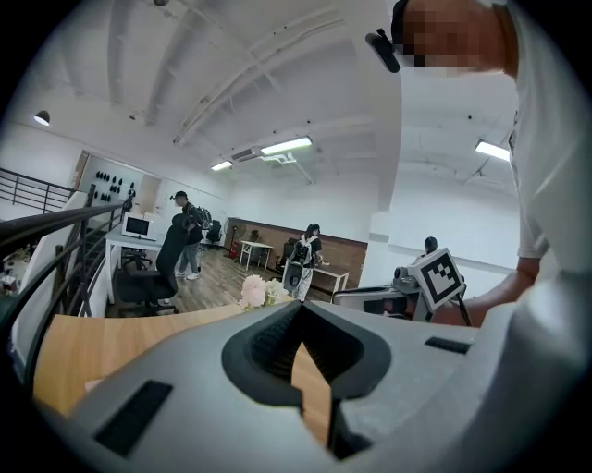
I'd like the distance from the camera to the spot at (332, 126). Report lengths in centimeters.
214.0
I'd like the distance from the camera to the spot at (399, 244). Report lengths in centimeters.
245.5
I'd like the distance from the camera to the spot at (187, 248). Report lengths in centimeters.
208.4
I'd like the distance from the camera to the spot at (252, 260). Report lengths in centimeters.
424.5
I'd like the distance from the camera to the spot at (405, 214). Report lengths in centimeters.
244.7
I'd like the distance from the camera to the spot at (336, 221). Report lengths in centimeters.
325.7
